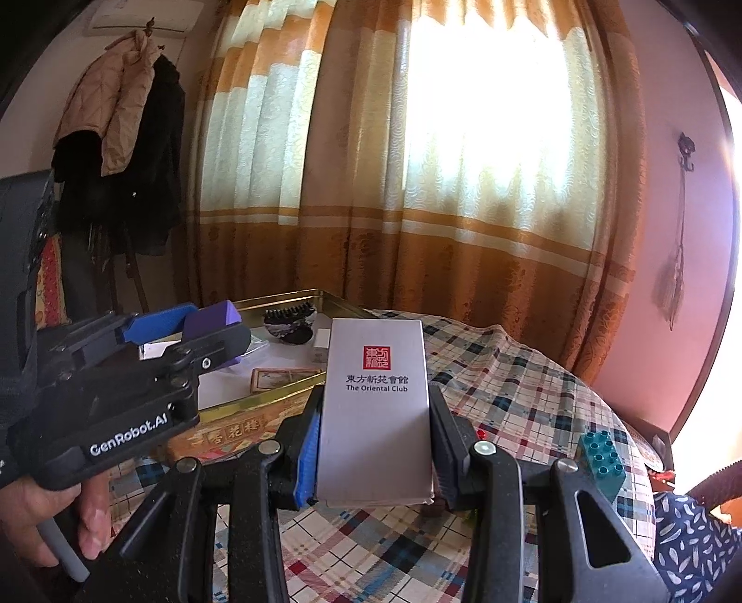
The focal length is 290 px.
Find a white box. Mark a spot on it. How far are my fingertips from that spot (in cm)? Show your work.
Where the fingertips would meet: pixel (376, 398), depth ≈ 12.9 cm
White box: pixel (374, 459), depth ≈ 9.0 cm
Ahead = object depth - fingertip depth = 9.0 - 12.9 = -3.9 cm
Right of the fingertips ≈ -0.1 cm
Down from the fingertips ≈ 1.1 cm
Total distance = √(ahead² + right² + down²) = √((-3.9)² + (-0.1)² + 1.1²) = 4.1 cm
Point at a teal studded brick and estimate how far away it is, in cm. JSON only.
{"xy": [596, 453], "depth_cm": 16.5}
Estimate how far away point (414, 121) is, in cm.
64.7
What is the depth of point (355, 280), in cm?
88.3
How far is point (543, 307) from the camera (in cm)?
63.9
